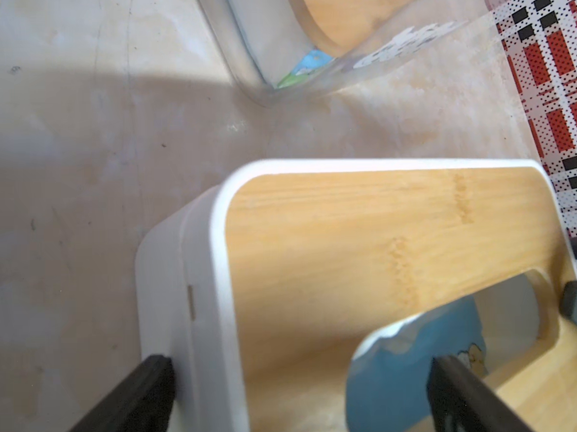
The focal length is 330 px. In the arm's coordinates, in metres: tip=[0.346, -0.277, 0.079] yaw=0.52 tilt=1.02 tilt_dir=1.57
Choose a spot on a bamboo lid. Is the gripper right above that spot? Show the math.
Bamboo lid: at (333, 230)
Where the gripper would land: (203, 358)
Offset right in the picture ~ -0.005 m, after correcting for the viewing angle (in raw pixels, the point is right of the landing spot)
Offset up in the picture ~ 0.035 m
Picture right, in the arm's axes = (cos(yaw), sin(yaw)) = (cos(0.52), sin(0.52)) = (0.868, 0.497)
Picture up, in the arm's axes = (-sin(yaw), cos(yaw)) = (-0.497, 0.868)
Move = offset right * picture right + offset up * picture up = -0.005 * (0.868, 0.497) + 0.035 * (-0.497, 0.868) = (-0.022, 0.028) m
Goal = tip + move = (0.346, -0.277) + (-0.022, 0.028) = (0.324, -0.249) m
Distance to move = sqrt((-0.022)**2 + 0.028**2) = 0.036 m
Lined up (within 0.02 m)? 0.036 >= 0.02, so no
